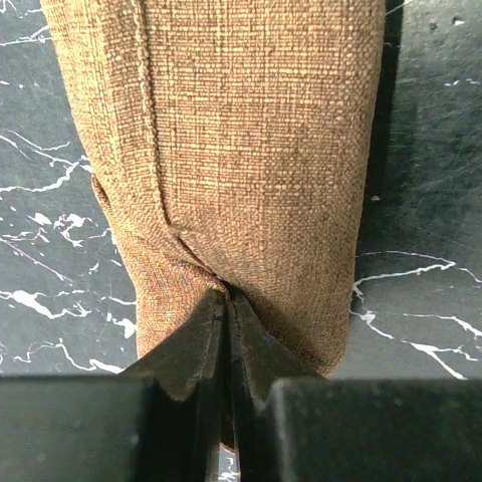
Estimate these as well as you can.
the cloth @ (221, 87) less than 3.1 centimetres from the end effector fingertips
No.
